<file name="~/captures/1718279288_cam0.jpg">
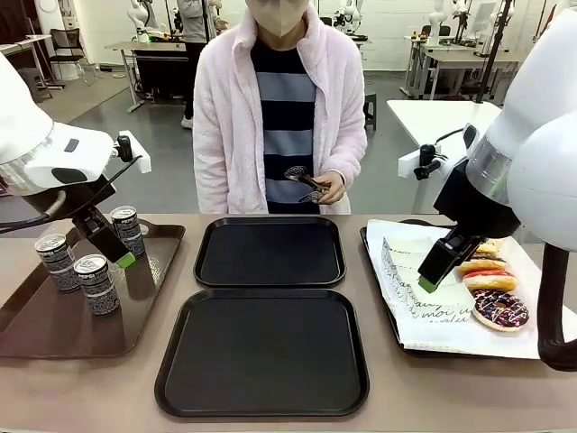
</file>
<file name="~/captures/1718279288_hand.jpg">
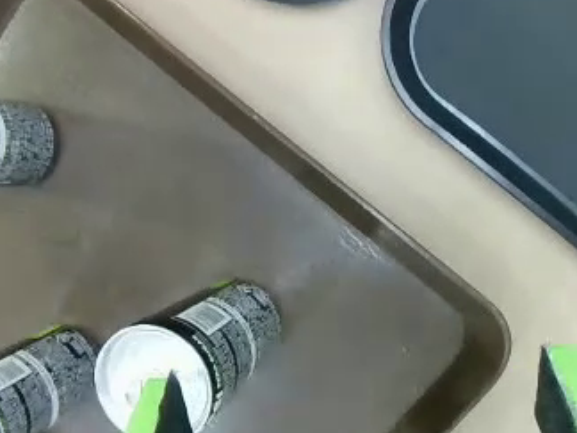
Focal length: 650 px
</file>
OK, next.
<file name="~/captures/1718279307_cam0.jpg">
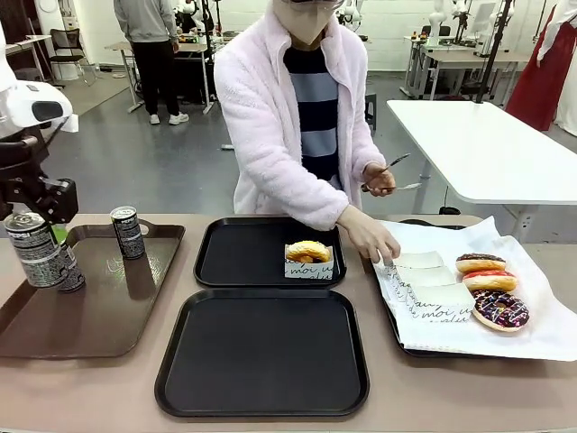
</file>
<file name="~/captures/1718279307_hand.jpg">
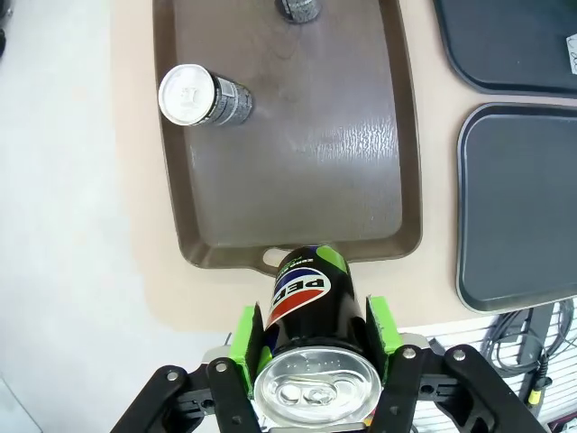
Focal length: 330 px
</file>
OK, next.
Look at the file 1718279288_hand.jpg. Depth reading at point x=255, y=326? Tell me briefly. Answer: Point x=255, y=326 sits about 33.3 cm away.
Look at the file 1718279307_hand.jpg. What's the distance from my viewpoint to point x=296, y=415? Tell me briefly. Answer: Its depth is about 10.4 cm.
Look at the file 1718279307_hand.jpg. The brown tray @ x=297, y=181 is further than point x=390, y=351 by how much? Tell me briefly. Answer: Looks like 26.9 cm.
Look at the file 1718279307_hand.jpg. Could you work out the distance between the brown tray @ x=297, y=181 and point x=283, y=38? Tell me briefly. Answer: Approximately 16.7 cm.
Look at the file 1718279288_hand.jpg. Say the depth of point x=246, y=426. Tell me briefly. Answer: Point x=246, y=426 sits about 37.3 cm away.
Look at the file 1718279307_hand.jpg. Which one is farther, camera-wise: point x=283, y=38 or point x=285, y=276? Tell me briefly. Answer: That's point x=283, y=38.
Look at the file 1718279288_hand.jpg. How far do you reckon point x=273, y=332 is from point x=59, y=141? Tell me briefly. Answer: Somewhere around 17.5 cm.
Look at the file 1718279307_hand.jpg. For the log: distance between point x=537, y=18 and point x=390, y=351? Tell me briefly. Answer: Just about 45.1 cm.
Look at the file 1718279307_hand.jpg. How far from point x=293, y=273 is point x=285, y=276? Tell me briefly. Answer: ~0.6 cm
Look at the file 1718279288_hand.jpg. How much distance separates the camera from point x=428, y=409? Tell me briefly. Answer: Somewhere near 34.0 cm.
